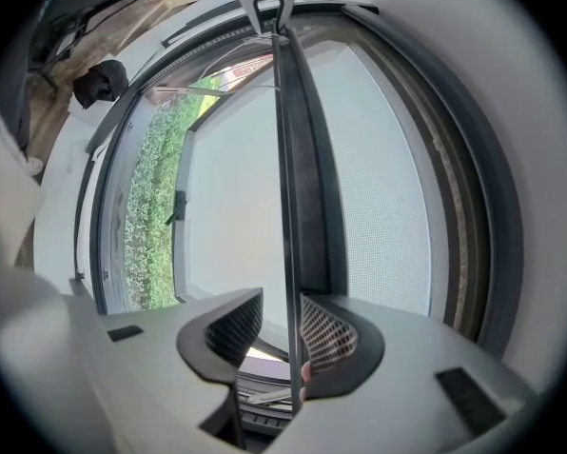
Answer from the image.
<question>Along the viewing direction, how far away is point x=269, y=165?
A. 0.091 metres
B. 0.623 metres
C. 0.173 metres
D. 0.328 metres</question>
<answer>D.</answer>
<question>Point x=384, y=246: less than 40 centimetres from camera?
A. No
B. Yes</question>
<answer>B.</answer>
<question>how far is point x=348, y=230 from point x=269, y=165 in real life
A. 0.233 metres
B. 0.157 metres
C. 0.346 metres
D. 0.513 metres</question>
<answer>A.</answer>
